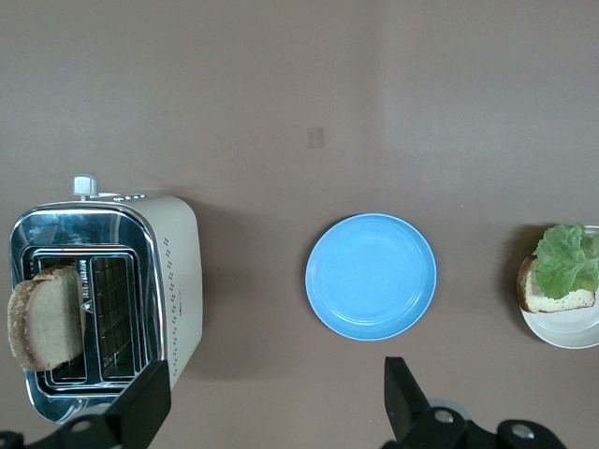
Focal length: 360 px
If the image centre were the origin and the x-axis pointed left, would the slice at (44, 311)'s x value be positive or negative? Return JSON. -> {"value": "positive"}
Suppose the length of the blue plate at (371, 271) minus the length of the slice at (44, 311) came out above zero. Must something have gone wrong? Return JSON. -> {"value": "no"}
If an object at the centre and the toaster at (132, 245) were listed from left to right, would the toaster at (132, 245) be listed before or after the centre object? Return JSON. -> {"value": "before"}
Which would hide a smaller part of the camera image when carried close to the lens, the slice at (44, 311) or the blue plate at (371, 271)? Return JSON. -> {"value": "the slice"}
